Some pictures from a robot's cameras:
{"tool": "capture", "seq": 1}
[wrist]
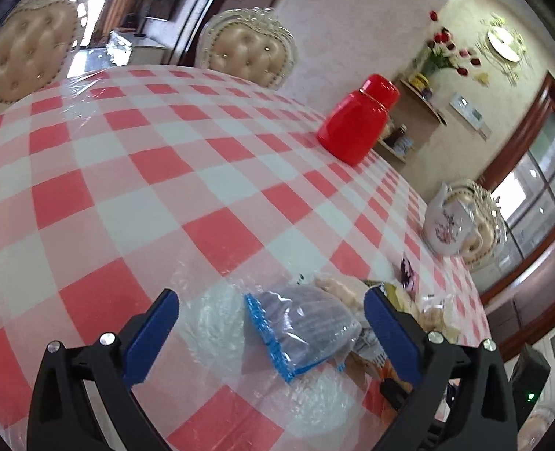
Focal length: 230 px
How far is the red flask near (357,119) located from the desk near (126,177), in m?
0.460
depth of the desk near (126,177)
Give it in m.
0.174
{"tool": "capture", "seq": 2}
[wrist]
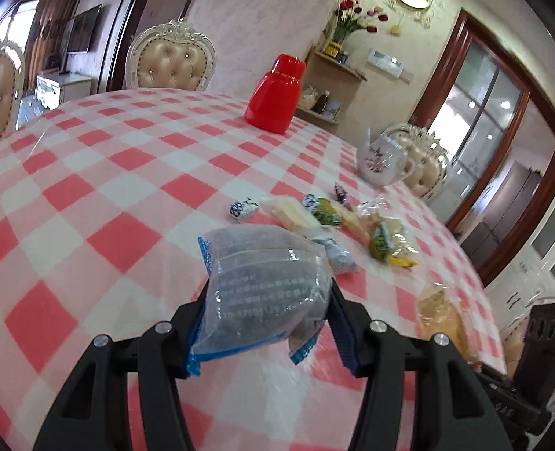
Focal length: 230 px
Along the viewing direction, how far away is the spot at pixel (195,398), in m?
0.104
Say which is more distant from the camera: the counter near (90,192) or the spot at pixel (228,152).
spot at pixel (228,152)
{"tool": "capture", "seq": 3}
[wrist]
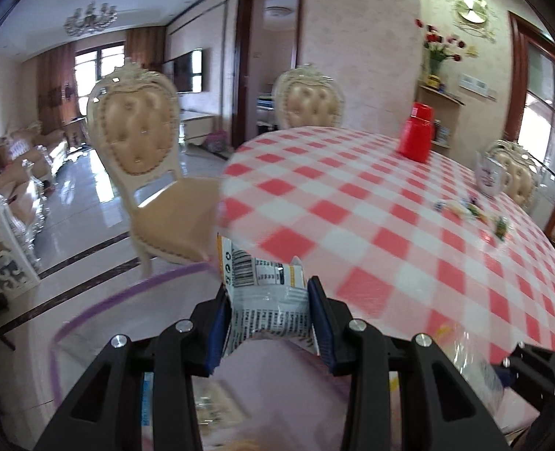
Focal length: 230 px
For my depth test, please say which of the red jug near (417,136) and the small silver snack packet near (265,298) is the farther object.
red jug
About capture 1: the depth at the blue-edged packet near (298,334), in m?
0.120
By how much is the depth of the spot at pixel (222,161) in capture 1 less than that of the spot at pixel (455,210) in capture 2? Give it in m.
1.149
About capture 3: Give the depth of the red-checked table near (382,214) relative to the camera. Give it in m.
0.366
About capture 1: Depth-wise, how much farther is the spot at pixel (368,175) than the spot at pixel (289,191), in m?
0.256
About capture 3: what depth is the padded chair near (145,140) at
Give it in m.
0.784
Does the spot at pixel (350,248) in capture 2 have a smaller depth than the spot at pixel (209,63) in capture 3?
Yes.
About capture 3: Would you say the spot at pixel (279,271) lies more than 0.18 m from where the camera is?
No.
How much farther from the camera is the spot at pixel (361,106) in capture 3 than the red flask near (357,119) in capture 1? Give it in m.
0.956
